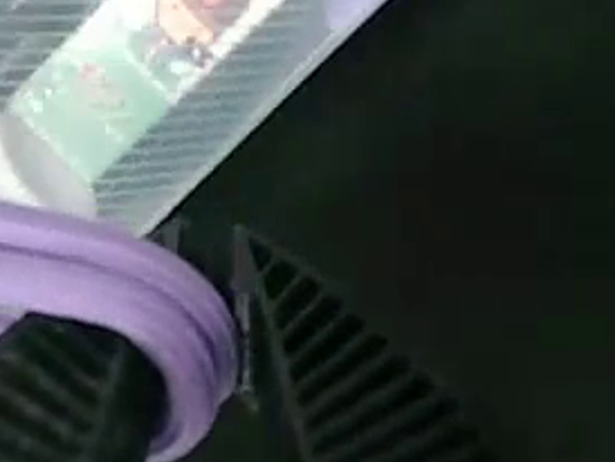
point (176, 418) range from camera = 11.8 cm.
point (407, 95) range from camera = 14.9 cm.
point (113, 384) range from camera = 10.4 cm.
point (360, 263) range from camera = 16.3 cm.
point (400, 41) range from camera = 14.6 cm.
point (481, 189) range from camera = 15.6 cm.
